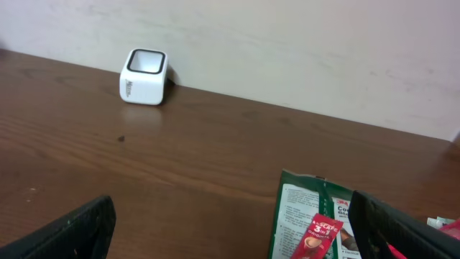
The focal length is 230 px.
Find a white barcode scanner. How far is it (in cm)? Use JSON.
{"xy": [142, 75], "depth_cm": 47.0}
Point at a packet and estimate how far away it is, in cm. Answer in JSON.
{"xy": [323, 229], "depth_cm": 27.9}
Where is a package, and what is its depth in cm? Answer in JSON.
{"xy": [310, 196], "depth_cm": 32.9}
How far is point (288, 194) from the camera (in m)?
0.328
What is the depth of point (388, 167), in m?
0.451
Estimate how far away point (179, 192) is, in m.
0.312
